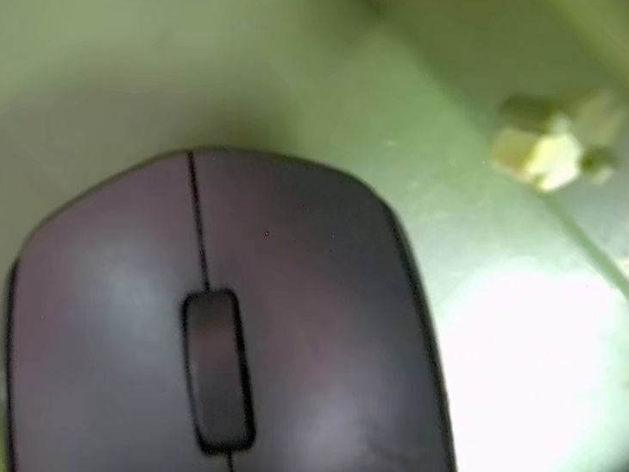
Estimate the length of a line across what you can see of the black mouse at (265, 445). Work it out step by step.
Real size: about 5.6 cm
Opposite edges: (8, 470), (448, 429)
Apparent size = sqrt((448 - 8)^2 + (470 - 429)^2) = 442 px
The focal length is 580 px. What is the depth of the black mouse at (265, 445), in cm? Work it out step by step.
Distance from the camera = focal length * real size / apparent size = 580 * 5.6 / 442 = 7.3 cm
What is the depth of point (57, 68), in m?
0.105
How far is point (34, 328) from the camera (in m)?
0.074
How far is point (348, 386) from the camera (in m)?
0.073
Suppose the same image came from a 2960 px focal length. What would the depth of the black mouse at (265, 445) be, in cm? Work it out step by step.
Distance from the camera = focal length * real size / apparent size = 2960 * 5.6 / 442 = 37.5 cm
